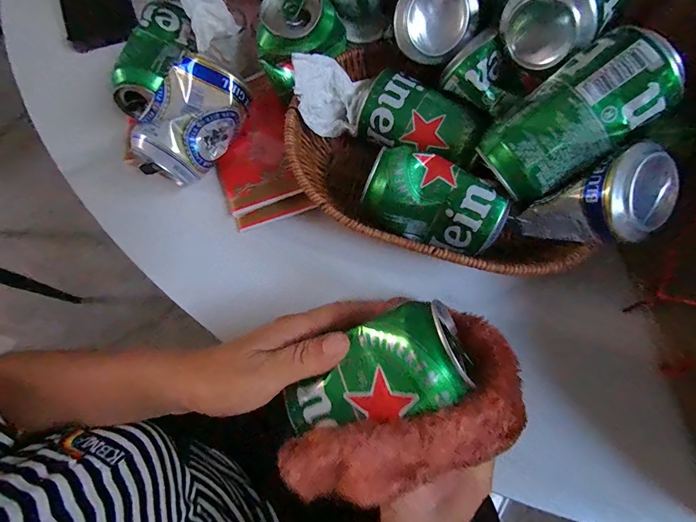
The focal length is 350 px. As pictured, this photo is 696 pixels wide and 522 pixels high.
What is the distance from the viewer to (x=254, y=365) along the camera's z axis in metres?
0.196

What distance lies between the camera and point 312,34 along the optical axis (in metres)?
0.283

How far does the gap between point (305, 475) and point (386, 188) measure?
0.196m

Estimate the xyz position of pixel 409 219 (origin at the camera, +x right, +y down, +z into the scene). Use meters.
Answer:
(0.050, -0.034, 0.285)

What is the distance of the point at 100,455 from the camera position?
22.6 cm

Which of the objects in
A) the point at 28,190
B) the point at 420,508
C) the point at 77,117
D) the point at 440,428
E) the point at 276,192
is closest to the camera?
the point at 440,428

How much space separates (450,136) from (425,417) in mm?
218

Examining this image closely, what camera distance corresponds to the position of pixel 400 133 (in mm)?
296

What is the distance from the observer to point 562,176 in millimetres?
239

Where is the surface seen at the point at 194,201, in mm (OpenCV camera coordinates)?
(-149, -58, 335)

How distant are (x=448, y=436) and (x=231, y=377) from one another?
0.122 meters

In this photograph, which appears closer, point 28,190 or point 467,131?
point 467,131

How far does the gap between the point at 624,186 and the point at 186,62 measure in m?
0.350

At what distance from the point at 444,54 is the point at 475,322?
0.218m

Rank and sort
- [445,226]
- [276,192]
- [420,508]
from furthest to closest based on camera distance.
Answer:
[276,192] > [445,226] > [420,508]

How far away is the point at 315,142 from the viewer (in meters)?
0.323

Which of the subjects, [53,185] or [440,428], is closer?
[440,428]

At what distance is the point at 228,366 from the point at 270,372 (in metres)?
0.027

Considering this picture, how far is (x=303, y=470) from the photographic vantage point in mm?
186

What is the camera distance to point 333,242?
322 mm

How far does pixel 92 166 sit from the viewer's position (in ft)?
1.107

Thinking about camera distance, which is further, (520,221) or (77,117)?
(77,117)

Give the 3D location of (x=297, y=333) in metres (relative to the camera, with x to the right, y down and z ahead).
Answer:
(-0.031, 0.045, 0.212)
